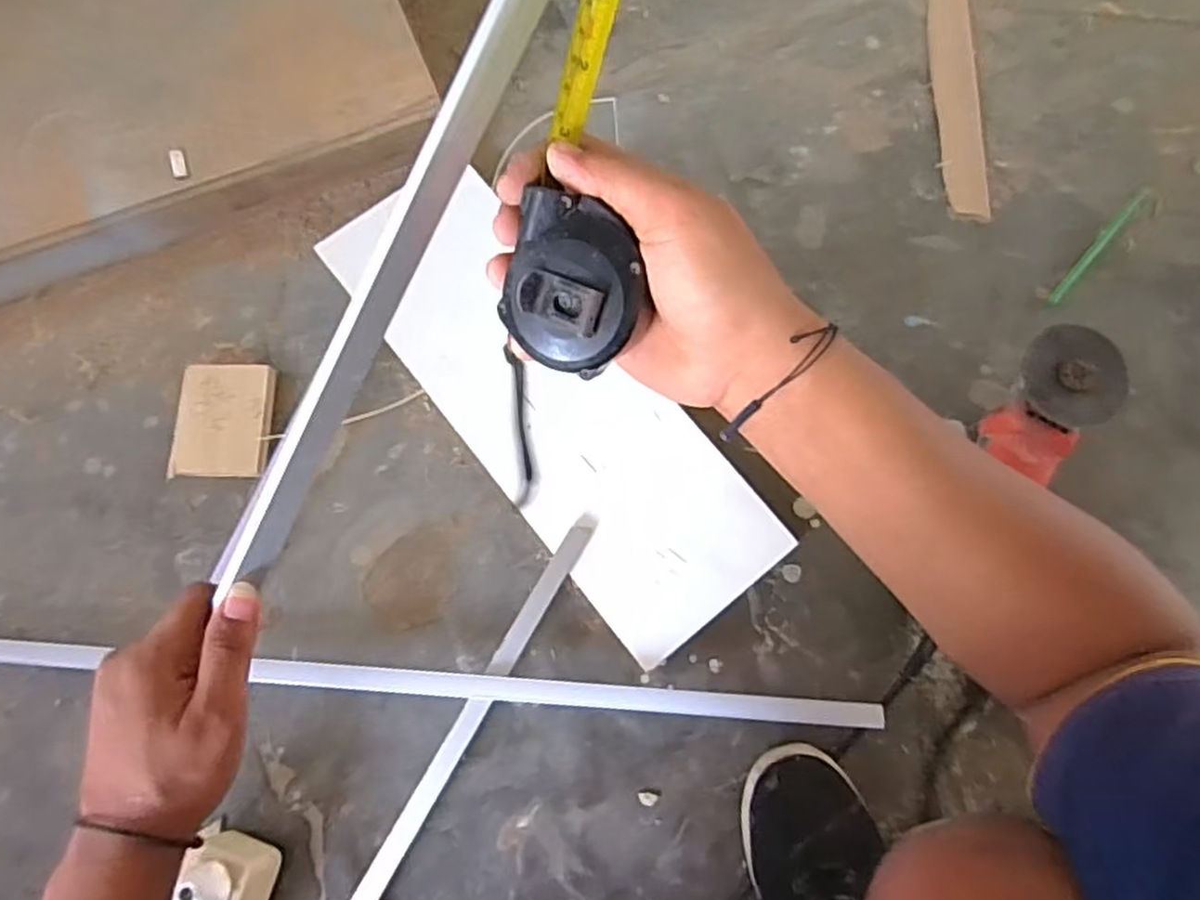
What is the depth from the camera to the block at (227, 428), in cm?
67.1
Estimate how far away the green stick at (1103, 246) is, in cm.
75.6
